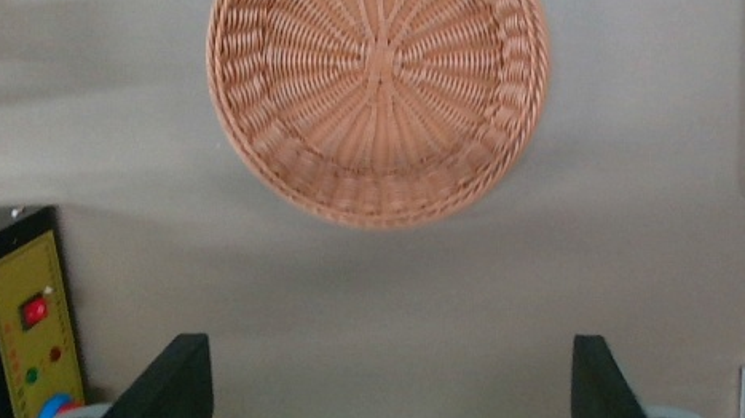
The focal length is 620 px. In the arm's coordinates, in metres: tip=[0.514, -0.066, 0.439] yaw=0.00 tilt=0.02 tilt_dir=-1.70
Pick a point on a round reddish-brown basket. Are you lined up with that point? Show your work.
Round reddish-brown basket: at (380, 35)
Going straight down, the gripper lands at: (428, 118)
Offset right in the image ≈ -0.043 m
Offset up in the image ≈ 0.078 m
Image right, in the arm's axes = (cos(yaw), sin(yaw)) = (cos(0.00), sin(0.00)) = (1.000, 0.000)
Image up, in the arm's axes = (-sin(yaw), cos(yaw)) = (0.000, 1.000)
Move = offset right · image right + offset up · image up = -0.043 · (1.000, 0.000) + 0.078 · (0.000, 1.000) = (-0.043, 0.078) m
Goal = tip + move = (0.514, -0.066) + (-0.043, 0.078) = (0.471, 0.012) m
Length of the move = √((-0.043)² + 0.078²) = 0.089 m
Lined up (within 0.02 m)? 0.089 ≥ 0.02, so no
